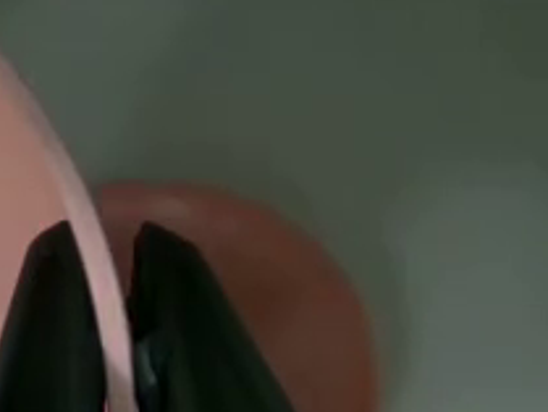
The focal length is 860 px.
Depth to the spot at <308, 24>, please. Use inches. Roughly 14.3 in.
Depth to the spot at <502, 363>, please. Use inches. Roughly 10.0 in.
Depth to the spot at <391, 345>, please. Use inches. Roughly 10.3 in.
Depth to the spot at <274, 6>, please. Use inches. Roughly 14.7 in.
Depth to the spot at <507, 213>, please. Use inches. Roughly 11.4 in.
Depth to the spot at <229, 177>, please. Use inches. Roughly 12.3 in.
